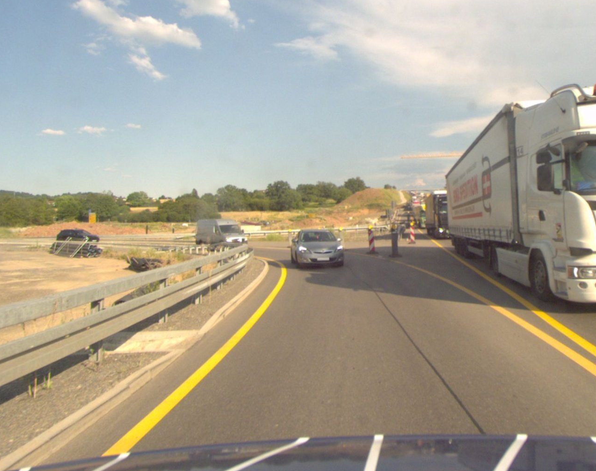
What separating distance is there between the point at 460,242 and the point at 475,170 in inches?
227

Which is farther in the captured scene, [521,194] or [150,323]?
[521,194]

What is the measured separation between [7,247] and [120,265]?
21914mm

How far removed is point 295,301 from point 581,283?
5.81 metres

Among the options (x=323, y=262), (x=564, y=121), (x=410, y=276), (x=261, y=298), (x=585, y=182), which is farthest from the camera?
(x=323, y=262)

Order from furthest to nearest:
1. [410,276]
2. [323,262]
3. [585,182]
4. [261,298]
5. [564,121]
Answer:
[323,262], [410,276], [261,298], [585,182], [564,121]

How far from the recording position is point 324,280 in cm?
1292

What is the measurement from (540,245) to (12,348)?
7367 mm

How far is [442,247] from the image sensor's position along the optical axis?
2457 centimetres

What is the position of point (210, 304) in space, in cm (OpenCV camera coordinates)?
(-177, 151, 987)

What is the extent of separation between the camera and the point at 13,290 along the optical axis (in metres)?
22.4

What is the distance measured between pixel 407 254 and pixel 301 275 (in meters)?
8.23

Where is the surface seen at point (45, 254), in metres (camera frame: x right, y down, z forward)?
(-21.70, 1.63, 43.09)

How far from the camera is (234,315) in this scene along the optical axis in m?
8.46

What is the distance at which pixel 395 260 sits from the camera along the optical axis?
59.8 ft

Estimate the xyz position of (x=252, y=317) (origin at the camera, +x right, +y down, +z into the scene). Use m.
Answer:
(-0.74, 1.52, 8.25)

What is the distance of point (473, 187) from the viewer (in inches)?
502

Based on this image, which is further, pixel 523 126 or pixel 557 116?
pixel 523 126

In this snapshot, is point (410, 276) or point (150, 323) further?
point (410, 276)

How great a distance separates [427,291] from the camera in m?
9.66

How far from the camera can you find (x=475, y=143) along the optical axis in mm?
11997

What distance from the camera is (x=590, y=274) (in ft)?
19.0

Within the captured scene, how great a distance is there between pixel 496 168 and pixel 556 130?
3.49 metres
